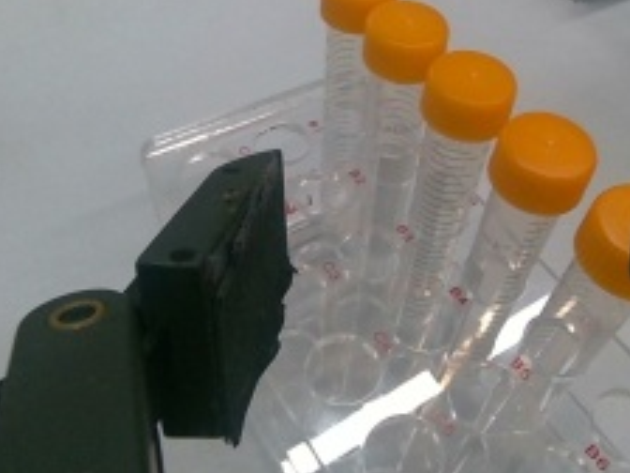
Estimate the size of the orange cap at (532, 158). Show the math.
Physical size ≈ 2.0 cm
Opposite edges: (499, 142), (587, 186)
Size in pixels = √((587 − 499)² + (186 − 142)²) = 98 px
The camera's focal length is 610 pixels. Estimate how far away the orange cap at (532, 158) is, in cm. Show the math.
Distance = focal length × physical size ÷ size in pixels = 610 × 2.0 ÷ 98 = 12.4 cm
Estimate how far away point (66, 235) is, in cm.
23.8
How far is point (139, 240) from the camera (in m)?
0.240
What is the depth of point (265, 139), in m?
0.188
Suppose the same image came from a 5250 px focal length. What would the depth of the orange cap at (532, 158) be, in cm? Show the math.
Distance = focal length × physical size ÷ size in pixels = 5250 × 2.0 ÷ 98 = 107.1 cm
